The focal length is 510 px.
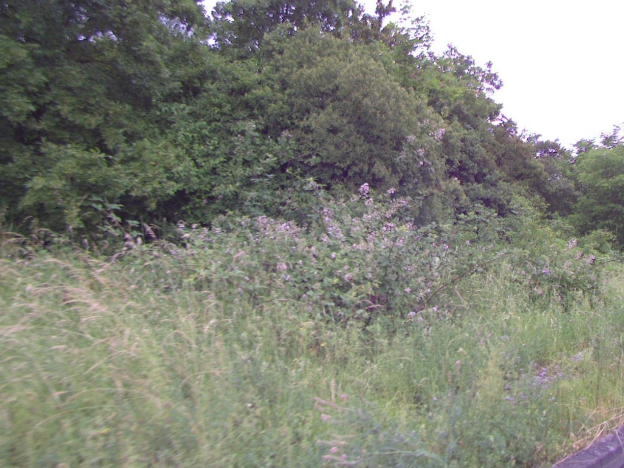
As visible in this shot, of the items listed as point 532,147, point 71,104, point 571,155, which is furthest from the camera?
point 571,155

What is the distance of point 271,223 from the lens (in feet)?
23.9

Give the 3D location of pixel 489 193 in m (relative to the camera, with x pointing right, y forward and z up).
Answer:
(5.92, 16.37, 1.29)

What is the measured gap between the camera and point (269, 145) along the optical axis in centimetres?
911

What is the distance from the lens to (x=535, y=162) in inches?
703

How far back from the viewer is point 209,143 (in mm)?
9288

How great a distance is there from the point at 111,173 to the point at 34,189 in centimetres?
98

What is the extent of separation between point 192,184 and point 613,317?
7.23 meters

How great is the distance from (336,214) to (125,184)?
3.16 metres

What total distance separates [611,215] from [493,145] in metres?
4.71

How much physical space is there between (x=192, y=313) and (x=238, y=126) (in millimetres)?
4696

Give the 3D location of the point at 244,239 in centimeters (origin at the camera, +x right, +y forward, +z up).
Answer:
(-98, 768, -7)

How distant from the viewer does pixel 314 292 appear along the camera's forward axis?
4.99 m

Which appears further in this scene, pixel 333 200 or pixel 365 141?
pixel 365 141

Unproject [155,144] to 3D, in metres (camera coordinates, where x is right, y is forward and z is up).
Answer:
(-2.61, 8.93, 1.44)

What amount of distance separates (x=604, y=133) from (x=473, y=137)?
7914 millimetres

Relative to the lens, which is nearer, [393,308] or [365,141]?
[393,308]

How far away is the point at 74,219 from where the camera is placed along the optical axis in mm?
7234

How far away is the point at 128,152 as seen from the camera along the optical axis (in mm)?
8483

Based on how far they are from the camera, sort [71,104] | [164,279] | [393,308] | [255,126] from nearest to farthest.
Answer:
[393,308], [164,279], [71,104], [255,126]

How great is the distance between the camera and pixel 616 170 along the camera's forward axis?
1580 cm

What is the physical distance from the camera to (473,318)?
6.48 meters

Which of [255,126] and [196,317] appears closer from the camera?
[196,317]
